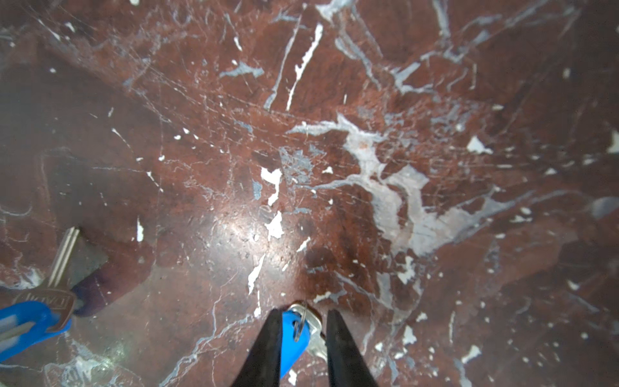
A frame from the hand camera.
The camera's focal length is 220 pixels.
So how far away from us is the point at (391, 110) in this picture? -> 9 centimeters
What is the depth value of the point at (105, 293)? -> 14 centimeters
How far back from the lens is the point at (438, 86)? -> 9 centimeters
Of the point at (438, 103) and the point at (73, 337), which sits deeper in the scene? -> the point at (73, 337)
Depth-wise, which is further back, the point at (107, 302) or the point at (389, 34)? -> the point at (107, 302)
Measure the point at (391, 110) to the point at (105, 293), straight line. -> 20 centimeters
